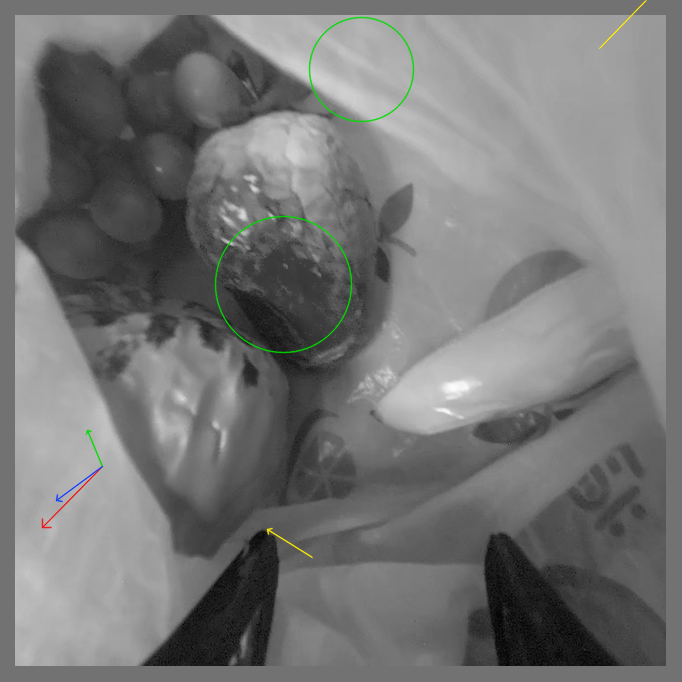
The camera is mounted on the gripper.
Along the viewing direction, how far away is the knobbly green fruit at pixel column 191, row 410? approx. 7.6cm
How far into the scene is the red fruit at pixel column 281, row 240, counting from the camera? approx. 9.7cm
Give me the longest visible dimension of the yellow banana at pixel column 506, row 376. approx. 6.9cm
